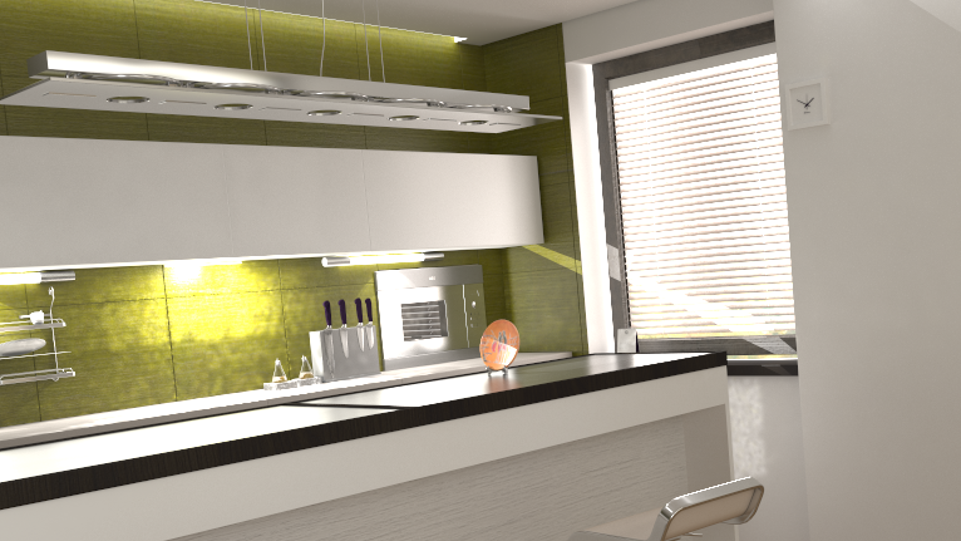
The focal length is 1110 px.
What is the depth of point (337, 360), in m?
4.853
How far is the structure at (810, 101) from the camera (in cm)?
438.6
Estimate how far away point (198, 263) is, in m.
4.518
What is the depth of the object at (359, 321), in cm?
491.7
